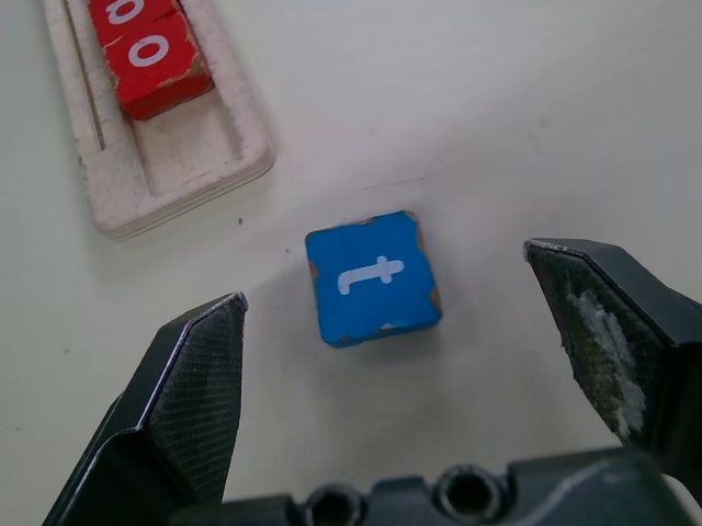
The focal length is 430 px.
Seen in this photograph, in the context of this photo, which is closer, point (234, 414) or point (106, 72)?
point (234, 414)

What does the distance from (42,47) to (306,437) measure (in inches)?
6.47

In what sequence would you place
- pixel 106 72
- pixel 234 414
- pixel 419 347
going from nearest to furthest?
1. pixel 234 414
2. pixel 419 347
3. pixel 106 72

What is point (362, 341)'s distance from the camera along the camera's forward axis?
0.350 feet

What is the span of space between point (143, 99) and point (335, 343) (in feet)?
0.327

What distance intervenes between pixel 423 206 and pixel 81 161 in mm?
108

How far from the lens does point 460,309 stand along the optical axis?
11.3 cm

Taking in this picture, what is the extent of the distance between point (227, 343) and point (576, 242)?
7.4 centimetres

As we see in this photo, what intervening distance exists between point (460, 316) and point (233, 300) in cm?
5.7

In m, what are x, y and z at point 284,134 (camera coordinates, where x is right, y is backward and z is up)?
(-0.019, -0.137, 0.041)

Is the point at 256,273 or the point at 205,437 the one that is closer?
the point at 205,437

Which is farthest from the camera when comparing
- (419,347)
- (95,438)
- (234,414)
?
(419,347)

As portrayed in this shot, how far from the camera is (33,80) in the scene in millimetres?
150

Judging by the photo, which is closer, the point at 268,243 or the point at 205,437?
the point at 205,437

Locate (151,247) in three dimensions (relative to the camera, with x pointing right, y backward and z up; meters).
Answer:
(-0.057, -0.127, 0.005)

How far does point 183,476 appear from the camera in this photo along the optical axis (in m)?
0.066

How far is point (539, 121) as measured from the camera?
13.5 cm

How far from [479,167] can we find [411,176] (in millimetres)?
21

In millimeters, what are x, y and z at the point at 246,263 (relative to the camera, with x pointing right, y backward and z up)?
(-28, -124, 0)

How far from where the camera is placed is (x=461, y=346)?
109 mm

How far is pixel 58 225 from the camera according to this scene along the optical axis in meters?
0.131

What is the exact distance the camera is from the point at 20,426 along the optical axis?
113 millimetres

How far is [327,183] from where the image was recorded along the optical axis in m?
0.131
